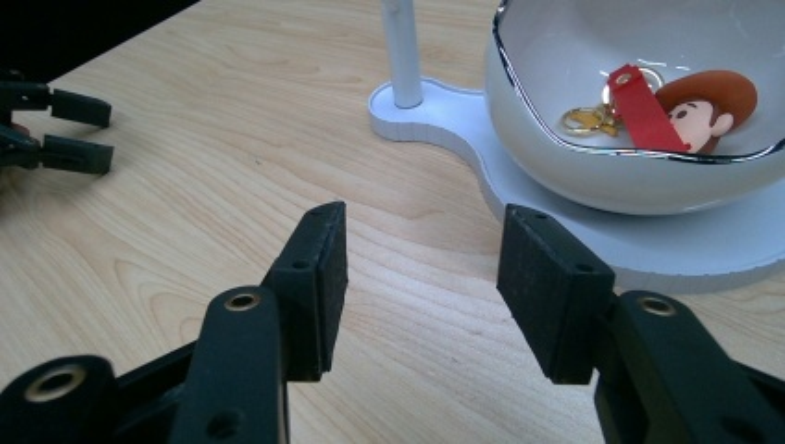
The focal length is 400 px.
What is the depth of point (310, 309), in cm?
7.4
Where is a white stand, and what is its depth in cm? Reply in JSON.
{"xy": [710, 250], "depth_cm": 17.2}
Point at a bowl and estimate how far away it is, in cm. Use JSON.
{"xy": [563, 41], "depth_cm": 22.1}
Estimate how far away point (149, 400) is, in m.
0.063
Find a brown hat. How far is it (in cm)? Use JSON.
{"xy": [722, 87], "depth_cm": 17.6}
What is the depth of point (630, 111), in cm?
19.8
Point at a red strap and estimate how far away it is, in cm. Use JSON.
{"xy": [639, 110], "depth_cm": 19.4}
